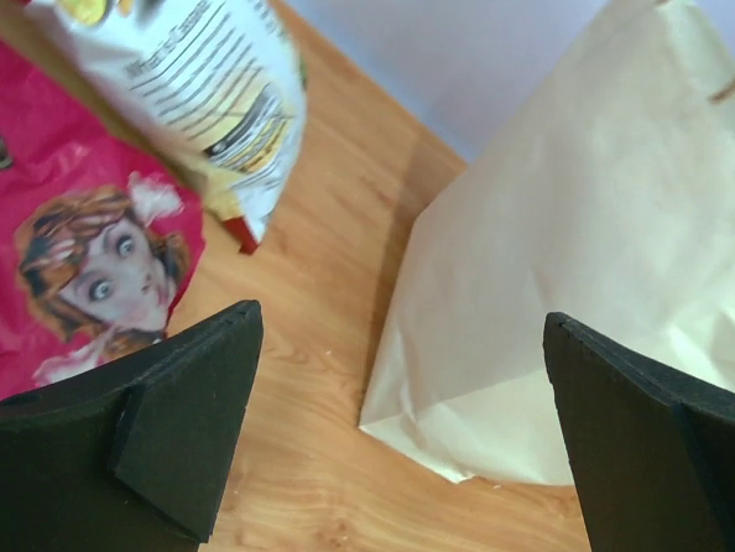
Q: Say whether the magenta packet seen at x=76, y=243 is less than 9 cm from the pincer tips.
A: No.
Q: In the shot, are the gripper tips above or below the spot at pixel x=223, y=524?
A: Above.
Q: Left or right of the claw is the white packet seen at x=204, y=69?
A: Left.
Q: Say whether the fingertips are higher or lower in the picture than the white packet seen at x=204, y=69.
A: Lower.
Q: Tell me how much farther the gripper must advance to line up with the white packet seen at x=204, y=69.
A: 17.5 cm.
